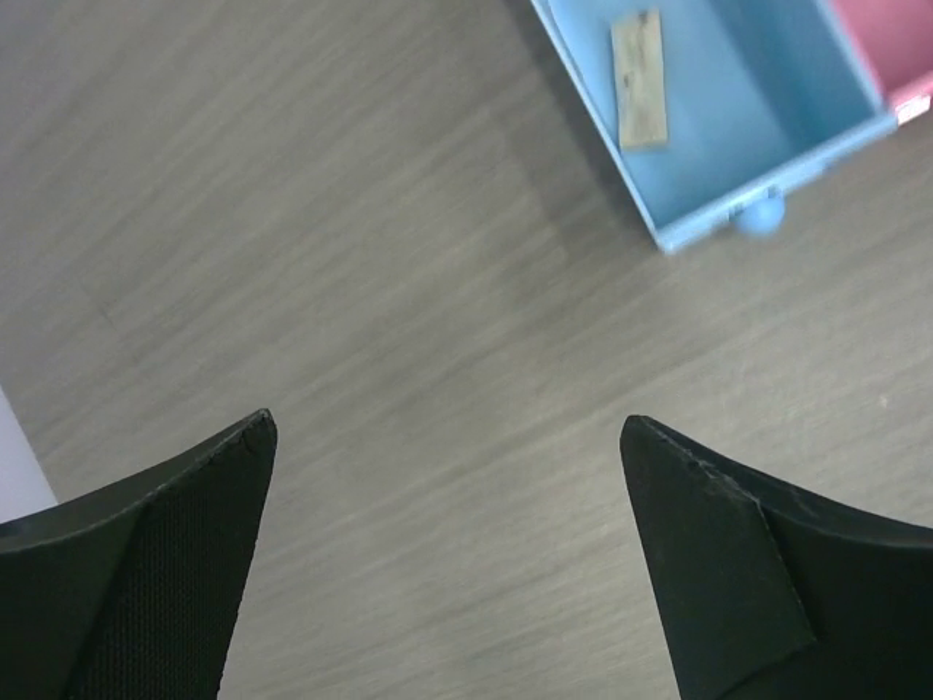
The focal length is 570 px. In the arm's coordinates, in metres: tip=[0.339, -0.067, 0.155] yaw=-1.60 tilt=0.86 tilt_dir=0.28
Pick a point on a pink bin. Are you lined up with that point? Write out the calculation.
Pink bin: at (892, 29)
Spot straight below the gripper: (550, 372)
Error right in the picture ≈ 0.135 m
Error up in the picture ≈ 0.141 m
Picture right, in the arm's axes = (cos(yaw), sin(yaw)) = (cos(-1.60), sin(-1.60)) = (-0.029, -1.000)
Picture up, in the arm's axes = (-sin(yaw), cos(yaw)) = (1.000, -0.029)
Move = error right · picture right + error up · picture up = 0.135 · (-0.029, -1.000) + 0.141 · (1.000, -0.029) = (0.137, -0.139) m
Target = tip + move = (0.339, -0.067) + (0.137, -0.139) = (0.476, -0.206) m
Length of the move = √(0.137² + (-0.139)²) = 0.195 m
Lined up (within 0.02 m)? 0.195 ≥ 0.02, so no
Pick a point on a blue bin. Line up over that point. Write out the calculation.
Blue bin: at (773, 94)
Spot straight below the gripper: (550, 372)
Error right in the picture ≈ 0.094 m
Error up in the picture ≈ 0.121 m
Picture right, in the arm's axes = (cos(yaw), sin(yaw)) = (cos(-1.60), sin(-1.60)) = (-0.029, -1.000)
Picture up, in the arm's axes = (-sin(yaw), cos(yaw)) = (1.000, -0.029)
Move = error right · picture right + error up · picture up = 0.094 · (-0.029, -1.000) + 0.121 · (1.000, -0.029) = (0.118, -0.098) m
Target = tip + move = (0.339, -0.067) + (0.118, -0.098) = (0.457, -0.165) m
Length of the move = √(0.118² + (-0.098)²) = 0.153 m
Already lined up (within 0.02 m)? 0.153 ≥ 0.02, so no
